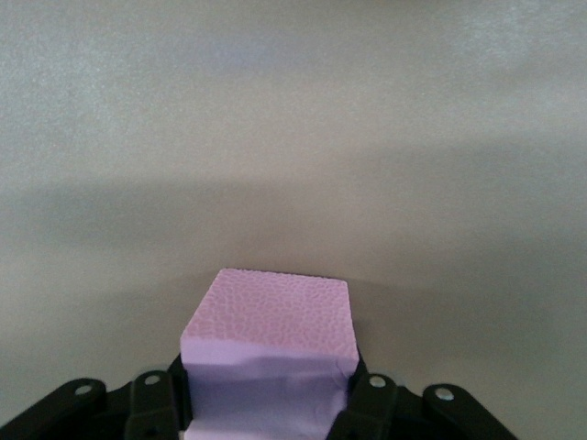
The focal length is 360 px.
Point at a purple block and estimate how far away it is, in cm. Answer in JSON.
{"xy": [270, 355], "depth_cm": 11.3}
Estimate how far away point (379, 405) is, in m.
0.100
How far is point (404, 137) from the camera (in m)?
0.155
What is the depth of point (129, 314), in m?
0.176
